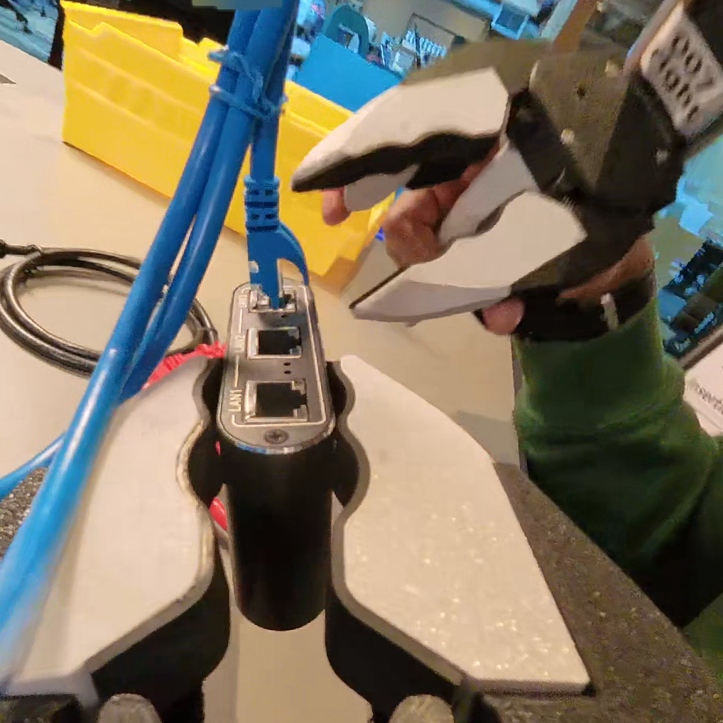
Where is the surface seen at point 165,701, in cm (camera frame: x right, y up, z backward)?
(-2.6, -4.4, -6.7)

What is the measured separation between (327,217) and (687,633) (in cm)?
26.5

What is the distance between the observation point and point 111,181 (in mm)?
471

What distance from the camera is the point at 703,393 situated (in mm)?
709

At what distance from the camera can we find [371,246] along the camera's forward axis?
25.39 inches

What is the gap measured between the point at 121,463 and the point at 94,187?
42.5 cm

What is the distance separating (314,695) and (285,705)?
12mm

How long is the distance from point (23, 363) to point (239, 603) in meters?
0.18

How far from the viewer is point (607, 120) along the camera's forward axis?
0.25 meters

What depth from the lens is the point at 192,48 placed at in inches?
24.65

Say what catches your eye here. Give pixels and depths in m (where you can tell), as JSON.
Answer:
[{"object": "blue ethernet cord", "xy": [265, 213]}, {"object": "yellow bin", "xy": [158, 95], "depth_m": 0.456}, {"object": "coiled black cord", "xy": [68, 317]}, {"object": "black switch", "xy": [274, 509], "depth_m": 0.104}]

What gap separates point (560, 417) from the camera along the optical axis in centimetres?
38.1

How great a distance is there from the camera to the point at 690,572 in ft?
1.26

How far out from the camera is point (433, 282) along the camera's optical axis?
0.20 metres

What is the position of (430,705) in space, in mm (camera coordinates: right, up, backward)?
(7, -36, -59)
